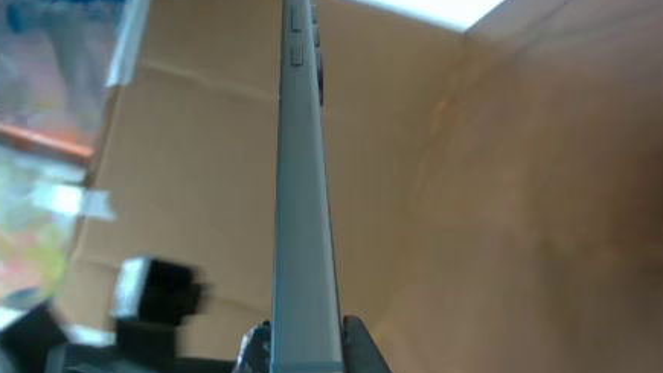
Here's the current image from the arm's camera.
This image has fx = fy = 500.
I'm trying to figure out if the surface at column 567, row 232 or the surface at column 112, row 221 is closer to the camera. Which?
The surface at column 567, row 232

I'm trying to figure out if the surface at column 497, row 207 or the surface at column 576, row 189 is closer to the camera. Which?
The surface at column 576, row 189

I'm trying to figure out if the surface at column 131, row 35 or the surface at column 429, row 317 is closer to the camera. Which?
The surface at column 429, row 317

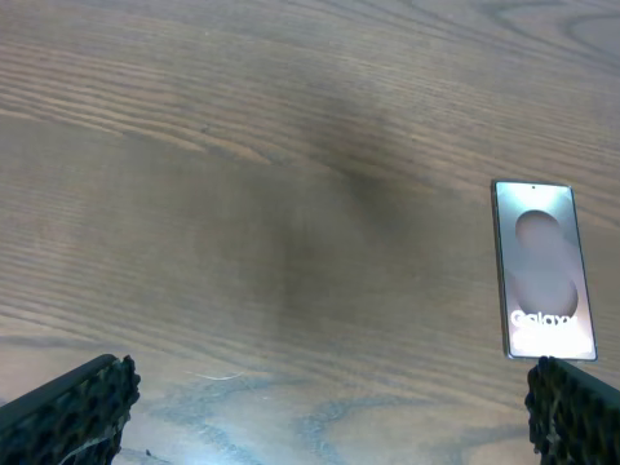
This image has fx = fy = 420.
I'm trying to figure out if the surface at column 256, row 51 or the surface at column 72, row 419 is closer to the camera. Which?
The surface at column 72, row 419

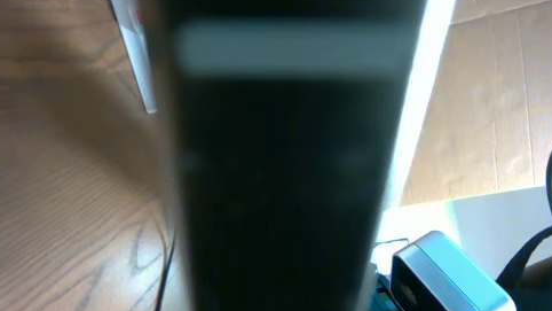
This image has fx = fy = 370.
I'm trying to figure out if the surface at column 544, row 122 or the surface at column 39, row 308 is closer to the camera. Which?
The surface at column 39, row 308

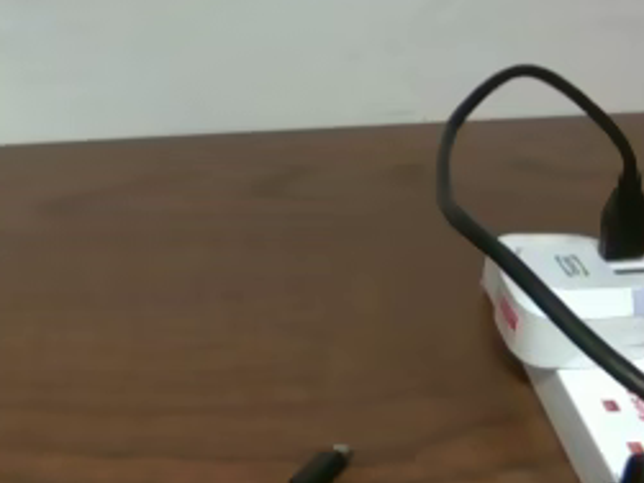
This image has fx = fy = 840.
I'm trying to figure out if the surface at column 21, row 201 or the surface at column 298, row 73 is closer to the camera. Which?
The surface at column 21, row 201

